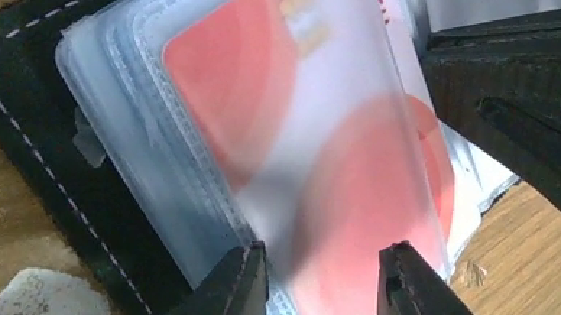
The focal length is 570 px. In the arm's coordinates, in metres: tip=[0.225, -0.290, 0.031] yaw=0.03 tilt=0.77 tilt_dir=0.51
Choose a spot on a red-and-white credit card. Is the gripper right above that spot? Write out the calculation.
Red-and-white credit card: at (291, 116)
Going straight down, the gripper lands at: (292, 265)
Gap right in the image ~ 0.000 m
Gap up in the image ~ 0.027 m
Image right, in the arm's axes = (cos(yaw), sin(yaw)) = (cos(0.03), sin(0.03)) = (1.000, 0.030)
Image up, in the arm's axes = (-sin(yaw), cos(yaw)) = (-0.030, 1.000)
Move = gap right * image right + gap up * image up = 0.000 * (1.000, 0.030) + 0.027 * (-0.030, 1.000) = (-0.001, 0.027) m
Goal = tip + move = (0.225, -0.290) + (-0.001, 0.027) = (0.224, -0.263) m
Length of the move = sqrt((-0.001)**2 + 0.027**2) = 0.027 m
Lined up (within 0.02 m)? 0.027 >= 0.02, so no
